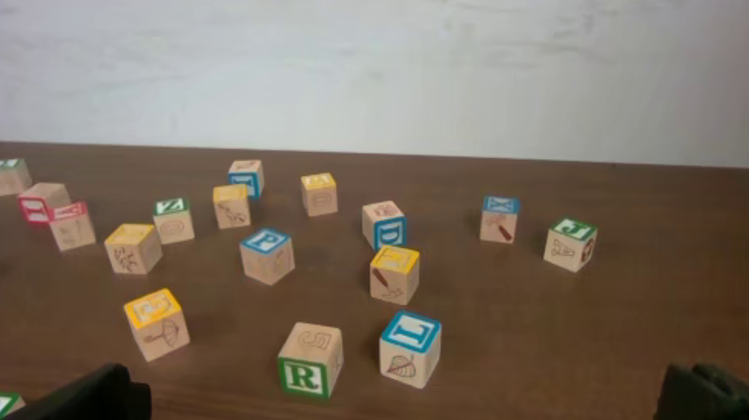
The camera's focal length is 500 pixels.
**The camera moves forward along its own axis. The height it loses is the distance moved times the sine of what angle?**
29 degrees

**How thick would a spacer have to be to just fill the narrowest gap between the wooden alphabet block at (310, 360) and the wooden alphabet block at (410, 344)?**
1 inch

